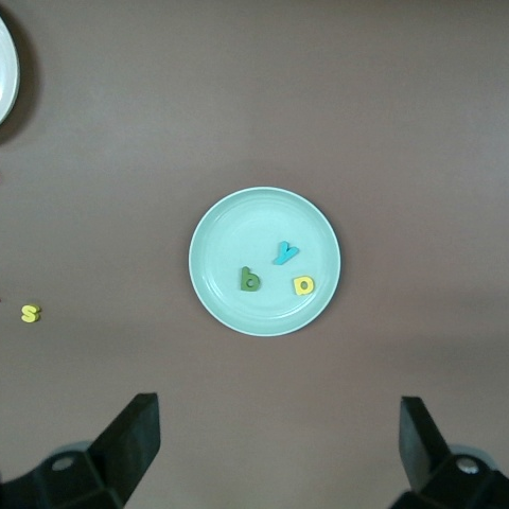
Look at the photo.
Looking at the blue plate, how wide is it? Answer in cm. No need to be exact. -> Roughly 20 cm.
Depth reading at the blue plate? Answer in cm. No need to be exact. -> Roughly 55 cm.
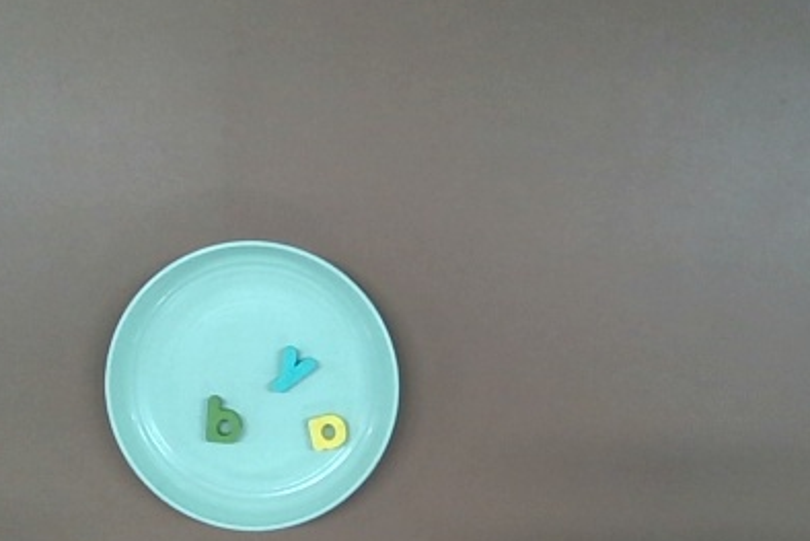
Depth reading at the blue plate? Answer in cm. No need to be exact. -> Roughly 56 cm.
